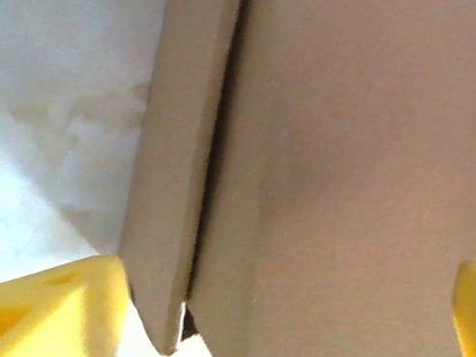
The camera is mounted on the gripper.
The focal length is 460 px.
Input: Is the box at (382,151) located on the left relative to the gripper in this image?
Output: No
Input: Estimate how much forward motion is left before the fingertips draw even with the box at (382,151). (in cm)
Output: 4
